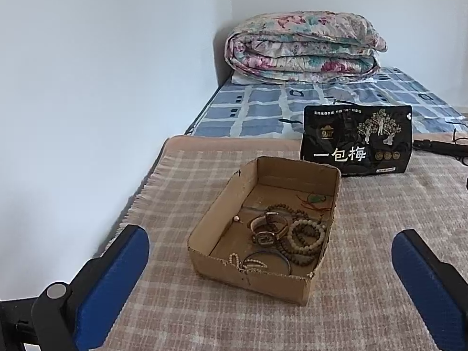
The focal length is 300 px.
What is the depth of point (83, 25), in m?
0.37
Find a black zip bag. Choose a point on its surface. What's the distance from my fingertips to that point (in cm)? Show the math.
Where the fingertips would meet: at (266, 222), depth ≈ 13.1 cm
Black zip bag: at (357, 140), depth ≈ 58.4 cm
Forward = object depth - fingertip depth = 58.4 - 13.1 = 45.3 cm
Right of the fingertips ≈ 18.5 cm
Down from the fingertips ≈ -4.6 cm
Distance = √(forward² + right² + down²) = √(45.3² + 18.5² + (-4.6)²) = 49.1 cm
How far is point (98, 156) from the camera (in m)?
0.44
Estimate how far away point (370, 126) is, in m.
0.58
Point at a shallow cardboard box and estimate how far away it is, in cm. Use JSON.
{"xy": [218, 226], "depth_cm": 44.2}
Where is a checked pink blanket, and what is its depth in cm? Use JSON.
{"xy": [384, 226], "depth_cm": 45.8}
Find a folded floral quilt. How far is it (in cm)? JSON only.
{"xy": [300, 48], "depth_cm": 128.1}
